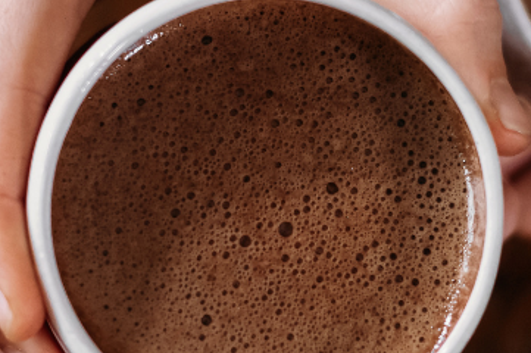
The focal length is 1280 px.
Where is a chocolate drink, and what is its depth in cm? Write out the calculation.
Pixel: (266, 212)
Endpoints: (52, 197), (481, 230)
Size in the image = sqrt((481 - 52)^2 + (230 - 197)^2) = 430 px
Real size: about 8.3 cm
Distance = focal length * real size / size in the image = 1280 * 8.3 / 430 = 24.7 cm
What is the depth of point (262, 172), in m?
0.25
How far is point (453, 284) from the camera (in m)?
0.25
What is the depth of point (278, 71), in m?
0.25
